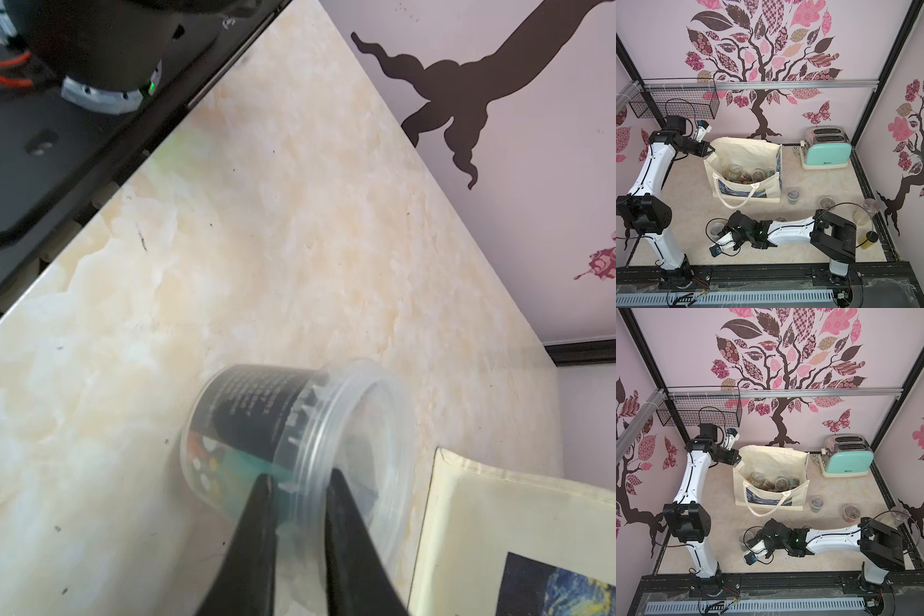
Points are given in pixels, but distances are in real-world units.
Straight-line distance, point <470, 555> to point <15, 490>? -> 29.0 cm.
Quick one: point <399, 61> or point <6, 66>, which is farther out from the camera? -> Point <399, 61>.
which of point <470, 555> and point <509, 147> does the camera see from farther away -> Point <509, 147>.
What's the camera depth reading for point <15, 490>? -> 13.0 cm.
Depth-wise, point <274, 65> or point <110, 200>: which comes first? -> Point <110, 200>.
